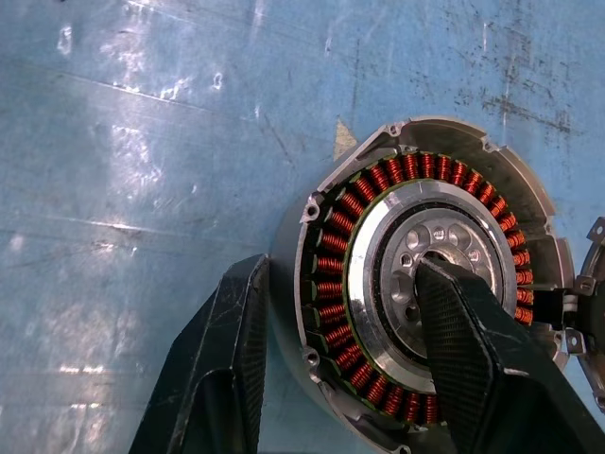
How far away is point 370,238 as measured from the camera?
0.324 feet

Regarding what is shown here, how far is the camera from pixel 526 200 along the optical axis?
0.395 ft

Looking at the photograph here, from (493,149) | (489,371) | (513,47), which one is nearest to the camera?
(489,371)

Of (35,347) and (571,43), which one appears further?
(571,43)

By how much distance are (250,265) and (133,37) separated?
0.251ft

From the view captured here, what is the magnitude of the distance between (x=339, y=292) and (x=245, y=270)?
2.5 cm

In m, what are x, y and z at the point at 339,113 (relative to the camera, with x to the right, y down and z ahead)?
(0.015, -0.041, 0.134)

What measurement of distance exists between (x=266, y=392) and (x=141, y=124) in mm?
86

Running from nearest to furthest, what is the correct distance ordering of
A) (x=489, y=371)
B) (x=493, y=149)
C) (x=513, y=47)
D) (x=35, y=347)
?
(x=489, y=371) → (x=35, y=347) → (x=493, y=149) → (x=513, y=47)

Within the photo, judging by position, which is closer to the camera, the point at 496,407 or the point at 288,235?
the point at 496,407

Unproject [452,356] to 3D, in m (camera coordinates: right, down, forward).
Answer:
(0.033, 0.027, 0.078)

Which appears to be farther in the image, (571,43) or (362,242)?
(571,43)

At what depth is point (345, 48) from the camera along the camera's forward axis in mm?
139

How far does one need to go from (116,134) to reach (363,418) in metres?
0.10

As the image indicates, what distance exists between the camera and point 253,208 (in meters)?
0.12

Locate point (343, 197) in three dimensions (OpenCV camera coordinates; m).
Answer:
(0.012, -0.009, 0.099)

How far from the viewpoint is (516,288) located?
0.11m

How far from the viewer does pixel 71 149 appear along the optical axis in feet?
0.33

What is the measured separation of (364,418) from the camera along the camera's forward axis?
9.5 centimetres

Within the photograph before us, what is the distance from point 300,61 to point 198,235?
7.1cm

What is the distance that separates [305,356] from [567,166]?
0.566 ft

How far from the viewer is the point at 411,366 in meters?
0.10

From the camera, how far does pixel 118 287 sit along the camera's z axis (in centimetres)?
9.9
